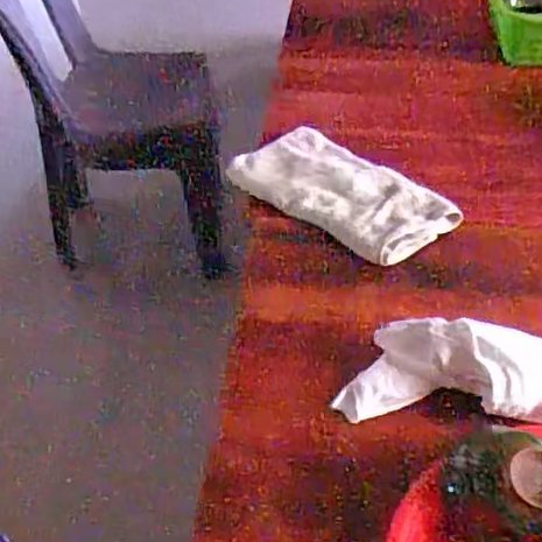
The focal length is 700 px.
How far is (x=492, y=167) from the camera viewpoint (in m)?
0.994

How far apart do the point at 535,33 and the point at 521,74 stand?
0.176ft

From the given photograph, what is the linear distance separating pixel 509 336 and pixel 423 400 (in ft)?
0.270

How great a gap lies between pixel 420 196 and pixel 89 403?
179.7 centimetres

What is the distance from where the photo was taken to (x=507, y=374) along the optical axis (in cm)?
51.3

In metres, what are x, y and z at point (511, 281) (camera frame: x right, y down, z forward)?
(0.224, 0.011, 0.665)

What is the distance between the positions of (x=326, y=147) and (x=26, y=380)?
5.764 ft

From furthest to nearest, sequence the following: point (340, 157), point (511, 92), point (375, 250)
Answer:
point (511, 92) → point (340, 157) → point (375, 250)

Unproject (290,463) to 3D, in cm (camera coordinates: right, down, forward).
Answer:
(1.5, 14.8, 52.9)

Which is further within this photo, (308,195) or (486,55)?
(486,55)

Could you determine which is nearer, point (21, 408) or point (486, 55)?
point (486, 55)

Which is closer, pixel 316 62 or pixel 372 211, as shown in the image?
pixel 372 211

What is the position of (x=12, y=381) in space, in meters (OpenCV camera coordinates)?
(-0.852, 0.365, 2.254)

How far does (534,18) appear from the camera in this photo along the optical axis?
0.956 m

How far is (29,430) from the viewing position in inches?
86.88

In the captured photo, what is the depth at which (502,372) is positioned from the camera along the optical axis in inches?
20.29

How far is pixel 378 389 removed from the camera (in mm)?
560

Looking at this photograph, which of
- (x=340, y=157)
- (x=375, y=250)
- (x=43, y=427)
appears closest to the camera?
(x=375, y=250)

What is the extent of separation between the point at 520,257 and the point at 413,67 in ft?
1.449

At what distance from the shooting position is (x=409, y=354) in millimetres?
558

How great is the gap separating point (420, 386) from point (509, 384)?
2.75 inches

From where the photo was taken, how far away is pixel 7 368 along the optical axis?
2.263 metres

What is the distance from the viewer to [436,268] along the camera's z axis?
0.677 metres
